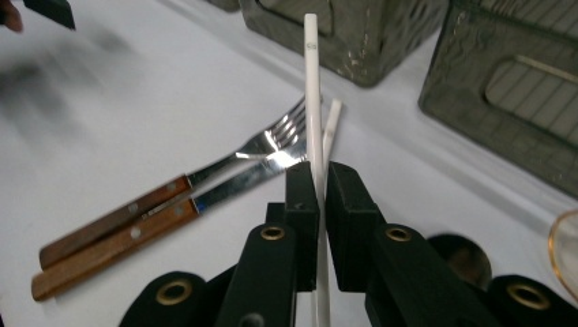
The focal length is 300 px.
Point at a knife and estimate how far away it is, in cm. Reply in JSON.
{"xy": [71, 270], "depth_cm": 16.7}
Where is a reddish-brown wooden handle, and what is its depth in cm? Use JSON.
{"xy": [63, 248], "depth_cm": 17.6}
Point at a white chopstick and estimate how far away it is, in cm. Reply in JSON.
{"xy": [322, 312], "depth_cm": 8.3}
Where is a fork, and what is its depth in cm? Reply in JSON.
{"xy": [281, 134], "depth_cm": 20.8}
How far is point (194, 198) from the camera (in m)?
0.19
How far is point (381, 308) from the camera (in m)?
0.06
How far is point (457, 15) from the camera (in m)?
0.14
